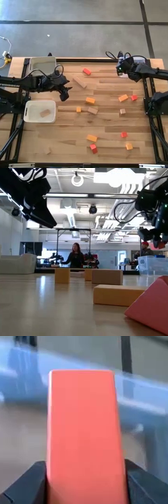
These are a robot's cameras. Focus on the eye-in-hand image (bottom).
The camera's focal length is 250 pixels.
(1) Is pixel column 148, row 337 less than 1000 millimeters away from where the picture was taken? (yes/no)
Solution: no
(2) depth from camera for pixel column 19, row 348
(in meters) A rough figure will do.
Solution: 0.18 meters
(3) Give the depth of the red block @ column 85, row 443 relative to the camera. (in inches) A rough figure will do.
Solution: 4 inches
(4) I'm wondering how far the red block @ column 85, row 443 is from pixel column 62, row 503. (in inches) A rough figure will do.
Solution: 1 inch
